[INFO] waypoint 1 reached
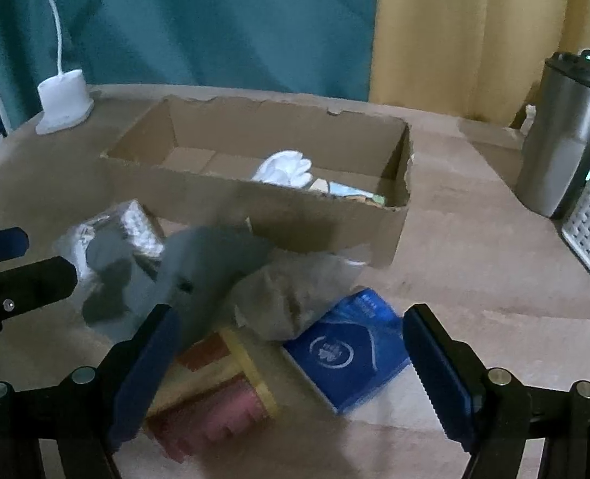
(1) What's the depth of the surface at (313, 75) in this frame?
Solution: 0.464m
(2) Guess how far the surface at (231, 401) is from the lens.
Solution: 0.137m
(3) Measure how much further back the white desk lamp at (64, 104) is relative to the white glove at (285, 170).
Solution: 0.145m
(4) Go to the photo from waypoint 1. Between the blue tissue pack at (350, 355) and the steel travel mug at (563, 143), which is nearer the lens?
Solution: The blue tissue pack
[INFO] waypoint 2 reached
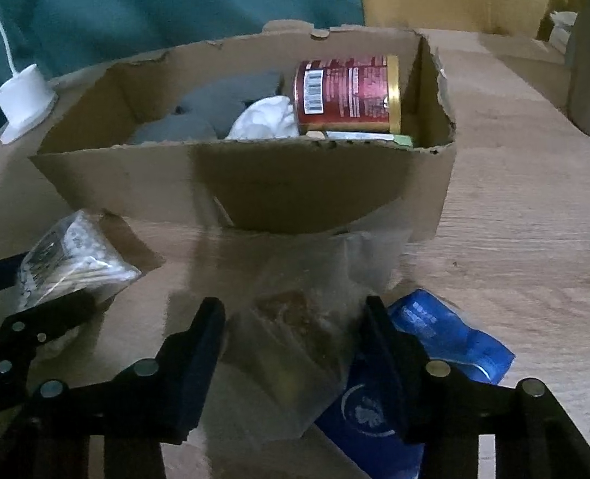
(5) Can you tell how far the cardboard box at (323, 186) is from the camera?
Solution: 0.140m
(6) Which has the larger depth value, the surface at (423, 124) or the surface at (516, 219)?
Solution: The surface at (423, 124)
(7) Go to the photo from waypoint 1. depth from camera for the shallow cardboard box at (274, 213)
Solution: 0.235m
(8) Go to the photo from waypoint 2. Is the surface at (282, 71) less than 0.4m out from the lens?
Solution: Yes
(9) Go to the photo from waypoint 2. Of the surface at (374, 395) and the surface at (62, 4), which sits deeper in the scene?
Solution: The surface at (62, 4)
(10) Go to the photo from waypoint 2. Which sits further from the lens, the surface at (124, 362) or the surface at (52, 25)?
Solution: The surface at (52, 25)
